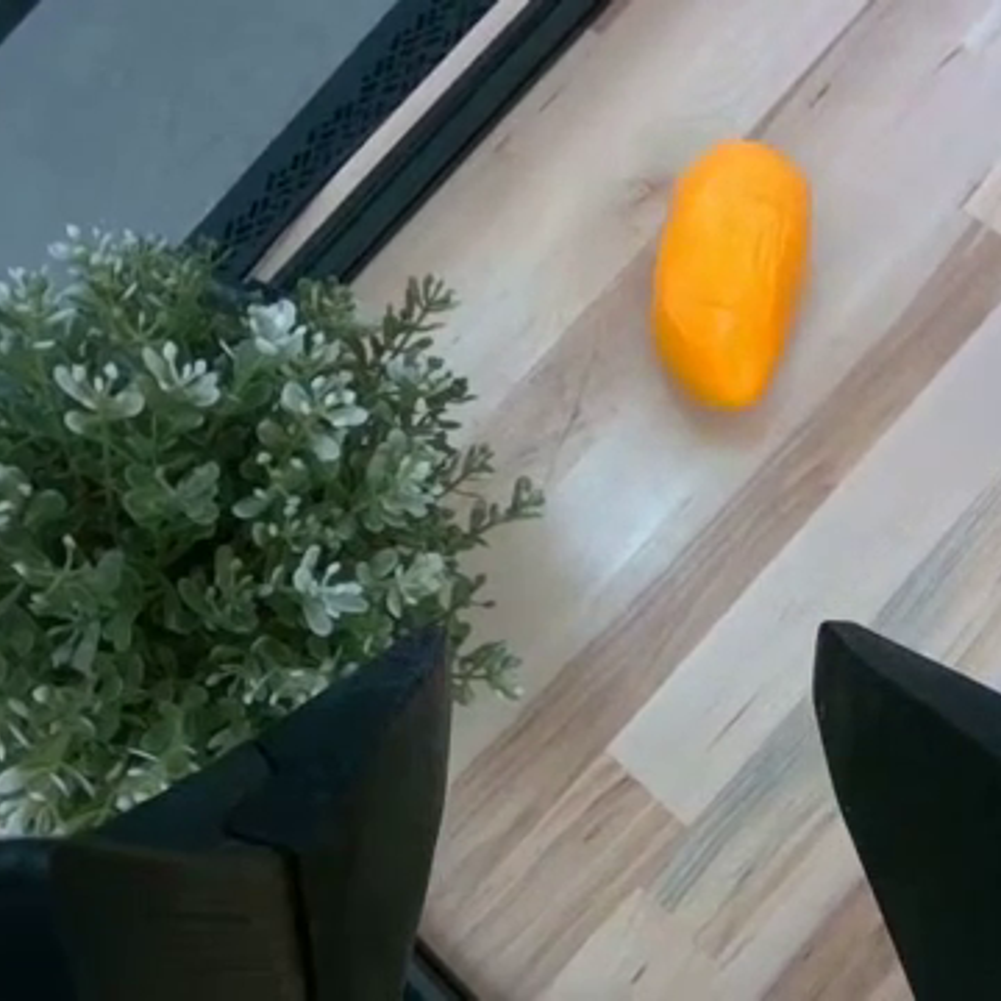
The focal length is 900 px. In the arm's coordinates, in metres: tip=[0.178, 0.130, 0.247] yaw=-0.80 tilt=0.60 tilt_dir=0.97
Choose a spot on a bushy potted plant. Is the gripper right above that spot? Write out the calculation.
Bushy potted plant: at (165, 526)
Where the gripper would land: (667, 707)
Offset right in the picture ≈ -0.108 m
Offset up in the picture ≈ 0.038 m
Picture right, in the arm's axes = (cos(yaw), sin(yaw)) = (cos(-0.80), sin(-0.80)) = (0.697, -0.717)
Picture up, in the arm's axes = (-sin(yaw), cos(yaw)) = (0.717, 0.697)
Move = offset right × picture right + offset up × picture up = -0.108 × (0.697, -0.717) + 0.038 × (0.717, 0.697) = (-0.048, 0.104) m
Target = tip + move = (0.178, 0.130) + (-0.048, 0.104) = (0.130, 0.234) m
Distance to move = √((-0.048)² + 0.104²) = 0.115 m
Lined up (within 0.02 m)? 0.115 ≥ 0.02, so no
